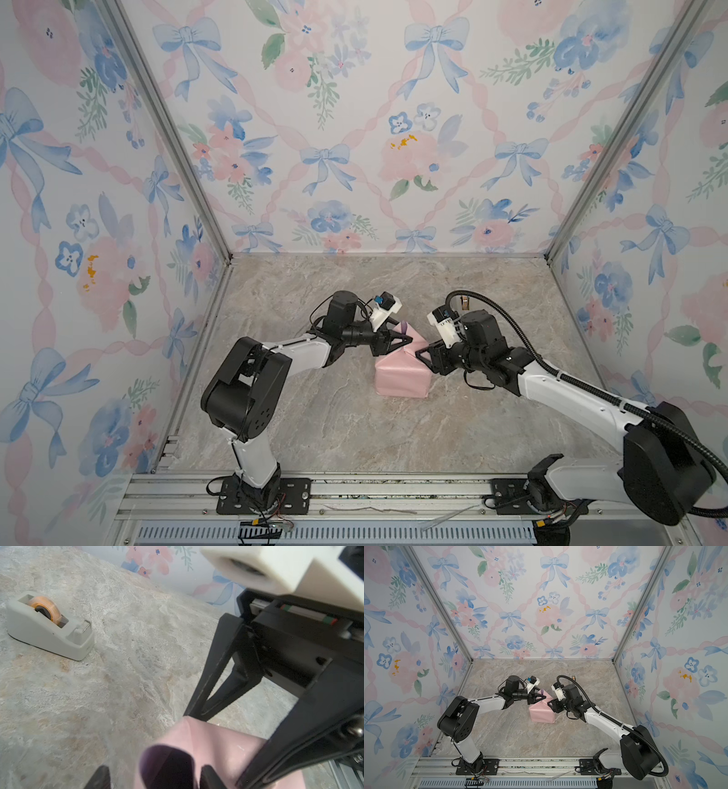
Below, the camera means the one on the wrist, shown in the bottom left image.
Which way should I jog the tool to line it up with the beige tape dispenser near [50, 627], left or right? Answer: left
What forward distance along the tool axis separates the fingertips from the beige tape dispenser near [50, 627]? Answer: 22.1 cm
